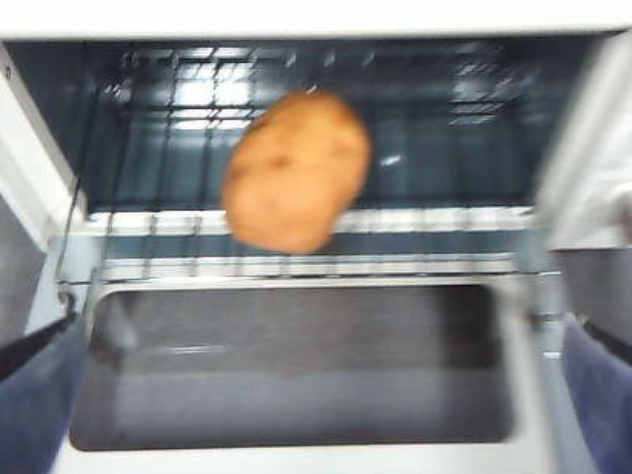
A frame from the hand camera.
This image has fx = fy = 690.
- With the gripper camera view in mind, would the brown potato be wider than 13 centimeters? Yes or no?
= no
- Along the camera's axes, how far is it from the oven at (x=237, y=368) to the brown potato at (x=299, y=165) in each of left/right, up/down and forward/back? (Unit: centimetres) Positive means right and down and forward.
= [3.9, -11.2, -8.1]
